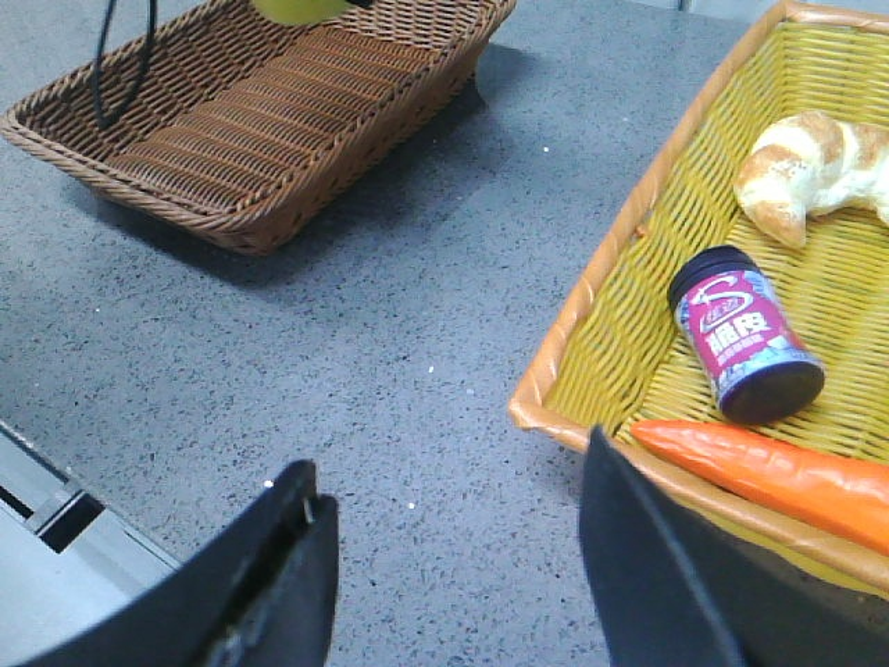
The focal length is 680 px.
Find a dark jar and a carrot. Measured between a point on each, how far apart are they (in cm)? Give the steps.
Dark jar: pixel (764, 374), depth: about 30.2 cm
Carrot: pixel (831, 492), depth: about 27.6 cm
Difference across the image: about 4.7 cm
Depth difference = 30.2 - 27.6 = 2.6 cm
Straight-line distance = sqrt(difference across the image^2 + depth difference^2) = sqrt(4.7^2 + 2.6^2) = 5.4 cm
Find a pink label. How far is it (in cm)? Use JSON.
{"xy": [736, 320], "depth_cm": 32.2}
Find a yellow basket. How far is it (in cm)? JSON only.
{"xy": [616, 364], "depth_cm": 33.4}
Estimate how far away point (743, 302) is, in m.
0.327
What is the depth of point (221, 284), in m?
0.442
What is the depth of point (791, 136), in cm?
40.7
